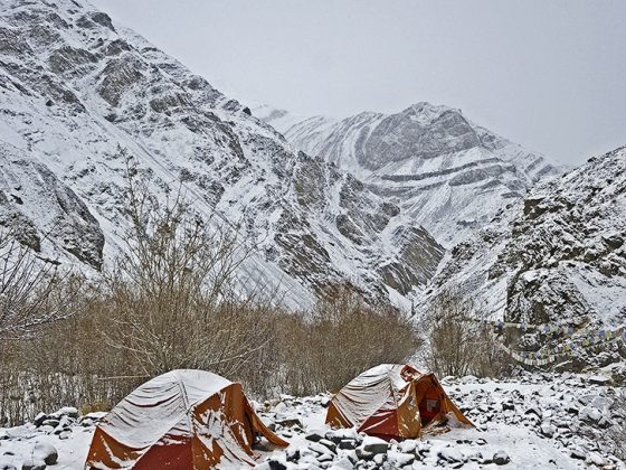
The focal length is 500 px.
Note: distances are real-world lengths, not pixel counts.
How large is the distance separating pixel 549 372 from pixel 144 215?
23024 mm

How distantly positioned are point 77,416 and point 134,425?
345cm

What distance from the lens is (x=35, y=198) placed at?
46.9 meters

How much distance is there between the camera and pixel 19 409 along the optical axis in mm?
13872

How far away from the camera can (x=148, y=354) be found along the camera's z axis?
11.6 m

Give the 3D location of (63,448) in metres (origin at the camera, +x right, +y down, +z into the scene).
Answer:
(-4.15, 3.54, 8.49)

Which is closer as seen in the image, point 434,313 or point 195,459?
point 195,459

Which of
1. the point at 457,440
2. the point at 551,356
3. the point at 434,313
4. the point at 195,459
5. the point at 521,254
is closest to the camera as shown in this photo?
the point at 195,459

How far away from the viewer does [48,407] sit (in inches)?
573

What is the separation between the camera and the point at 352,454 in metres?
8.36

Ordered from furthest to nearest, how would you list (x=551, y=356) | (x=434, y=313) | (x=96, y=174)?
(x=96, y=174) → (x=434, y=313) → (x=551, y=356)

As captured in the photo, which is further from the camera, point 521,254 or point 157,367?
point 521,254

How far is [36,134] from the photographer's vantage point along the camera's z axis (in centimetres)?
6556

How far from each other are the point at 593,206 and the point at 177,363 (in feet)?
123

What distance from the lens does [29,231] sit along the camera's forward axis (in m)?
37.8

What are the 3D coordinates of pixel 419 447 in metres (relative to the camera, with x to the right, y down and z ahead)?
(2.04, 4.05, 9.51)

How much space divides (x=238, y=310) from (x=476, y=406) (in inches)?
311

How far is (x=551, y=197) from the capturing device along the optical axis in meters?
55.0

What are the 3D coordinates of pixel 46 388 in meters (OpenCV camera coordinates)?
(-7.74, 4.47, 14.85)

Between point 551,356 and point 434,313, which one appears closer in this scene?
point 551,356

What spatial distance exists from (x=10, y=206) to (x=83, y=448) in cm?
3901

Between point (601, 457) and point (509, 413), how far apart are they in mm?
4288

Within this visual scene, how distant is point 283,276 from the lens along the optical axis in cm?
7776
